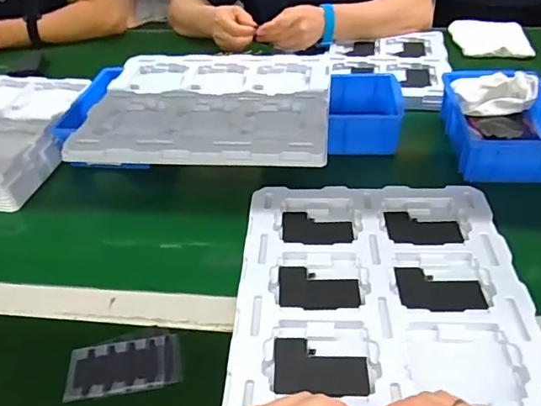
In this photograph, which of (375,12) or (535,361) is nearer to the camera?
(535,361)

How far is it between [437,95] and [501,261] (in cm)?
34.0

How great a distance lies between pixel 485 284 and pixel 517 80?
0.360 metres

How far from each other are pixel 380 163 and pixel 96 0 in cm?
71.4

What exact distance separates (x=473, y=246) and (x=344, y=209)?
0.148 metres

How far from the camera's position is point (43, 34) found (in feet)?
3.391

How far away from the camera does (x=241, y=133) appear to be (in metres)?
0.607

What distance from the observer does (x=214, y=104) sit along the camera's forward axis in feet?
2.175

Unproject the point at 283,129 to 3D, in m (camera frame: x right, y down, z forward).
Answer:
(0.016, -0.089, 0.606)

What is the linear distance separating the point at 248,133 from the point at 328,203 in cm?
13.0

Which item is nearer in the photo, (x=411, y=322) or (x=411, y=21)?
(x=411, y=322)

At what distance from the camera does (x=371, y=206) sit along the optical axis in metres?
0.570

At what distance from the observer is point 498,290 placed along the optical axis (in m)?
0.460

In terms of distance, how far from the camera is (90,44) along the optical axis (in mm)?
1042

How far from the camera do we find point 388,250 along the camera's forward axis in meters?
0.512

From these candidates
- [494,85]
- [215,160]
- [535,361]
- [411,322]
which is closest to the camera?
[535,361]

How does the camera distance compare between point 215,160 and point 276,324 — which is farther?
point 215,160

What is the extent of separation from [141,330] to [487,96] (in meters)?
0.557

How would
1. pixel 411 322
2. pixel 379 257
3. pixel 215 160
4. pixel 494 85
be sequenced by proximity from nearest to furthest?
pixel 411 322
pixel 379 257
pixel 215 160
pixel 494 85

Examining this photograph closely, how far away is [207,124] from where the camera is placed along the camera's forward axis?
2.077 ft

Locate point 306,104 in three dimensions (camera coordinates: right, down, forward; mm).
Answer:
(48, -130, 657)

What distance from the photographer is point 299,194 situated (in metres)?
0.594

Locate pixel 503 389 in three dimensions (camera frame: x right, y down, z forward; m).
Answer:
(0.189, 0.151, 0.384)
